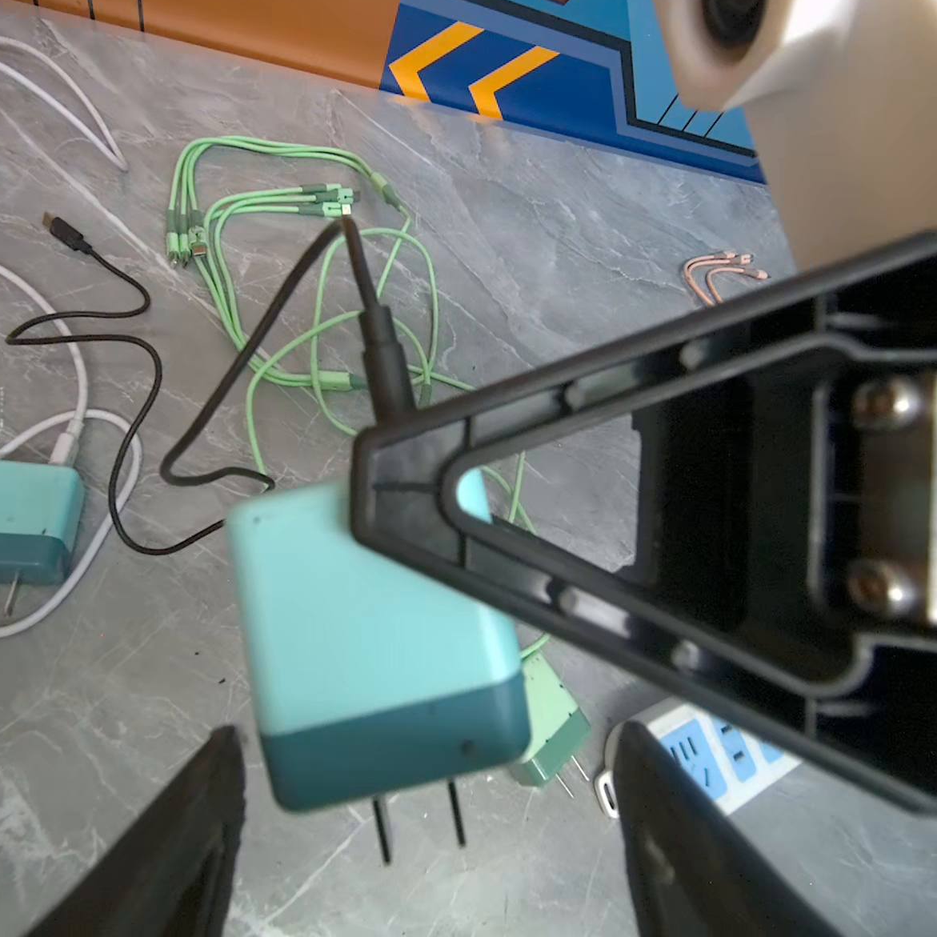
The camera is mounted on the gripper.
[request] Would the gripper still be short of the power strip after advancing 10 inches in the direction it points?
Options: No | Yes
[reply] No
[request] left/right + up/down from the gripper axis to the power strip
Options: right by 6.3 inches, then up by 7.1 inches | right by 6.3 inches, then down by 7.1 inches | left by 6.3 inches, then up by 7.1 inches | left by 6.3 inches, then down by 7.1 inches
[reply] right by 6.3 inches, then down by 7.1 inches
